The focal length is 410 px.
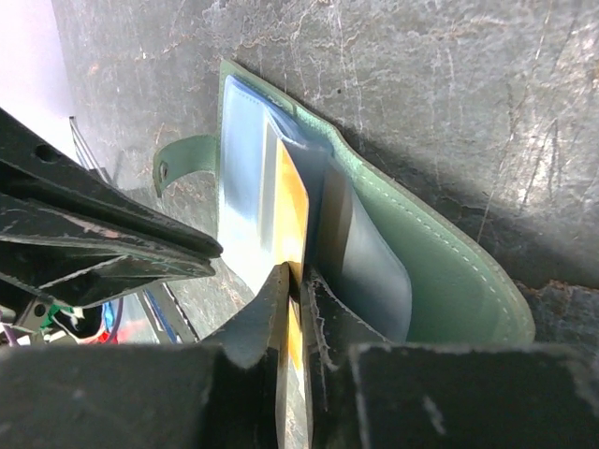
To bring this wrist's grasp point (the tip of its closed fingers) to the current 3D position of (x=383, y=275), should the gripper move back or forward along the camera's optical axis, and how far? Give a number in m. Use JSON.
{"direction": "back", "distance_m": 0.034}

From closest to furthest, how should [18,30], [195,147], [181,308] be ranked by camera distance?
1. [195,147]
2. [181,308]
3. [18,30]

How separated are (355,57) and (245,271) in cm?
12.6

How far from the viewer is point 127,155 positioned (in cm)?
40.3

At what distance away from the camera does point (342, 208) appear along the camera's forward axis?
126 millimetres

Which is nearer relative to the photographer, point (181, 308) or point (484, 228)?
point (484, 228)

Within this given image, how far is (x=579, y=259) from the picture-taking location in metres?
0.078

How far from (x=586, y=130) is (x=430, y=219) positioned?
3.9 cm

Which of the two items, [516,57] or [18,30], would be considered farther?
[18,30]

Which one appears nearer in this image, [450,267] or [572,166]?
[572,166]

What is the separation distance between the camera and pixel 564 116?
7.4 centimetres

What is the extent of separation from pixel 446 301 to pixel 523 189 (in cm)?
3.5

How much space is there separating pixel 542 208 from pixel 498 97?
24 mm

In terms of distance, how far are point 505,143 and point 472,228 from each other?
2.2 cm

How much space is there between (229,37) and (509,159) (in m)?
0.133

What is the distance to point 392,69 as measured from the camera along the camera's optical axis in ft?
0.344

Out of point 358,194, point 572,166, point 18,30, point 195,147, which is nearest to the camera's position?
point 572,166

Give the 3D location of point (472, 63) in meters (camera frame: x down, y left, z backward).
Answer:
(-0.035, -0.037, -0.087)

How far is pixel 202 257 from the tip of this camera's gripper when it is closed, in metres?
0.045

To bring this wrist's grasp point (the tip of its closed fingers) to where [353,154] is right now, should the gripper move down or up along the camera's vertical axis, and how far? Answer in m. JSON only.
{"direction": "up", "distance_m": 0.038}

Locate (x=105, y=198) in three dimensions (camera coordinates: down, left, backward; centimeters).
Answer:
(-1.1, 8.0, -16.6)

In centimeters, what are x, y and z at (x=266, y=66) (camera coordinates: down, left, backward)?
(-6.0, 1.3, -15.4)

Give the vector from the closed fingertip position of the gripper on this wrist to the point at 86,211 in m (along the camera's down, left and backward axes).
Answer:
(-0.022, 0.086, -0.016)

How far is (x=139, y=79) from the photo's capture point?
11.97 inches

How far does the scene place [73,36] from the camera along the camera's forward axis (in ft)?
1.670

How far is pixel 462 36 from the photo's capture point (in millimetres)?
87

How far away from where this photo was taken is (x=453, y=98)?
0.303 feet
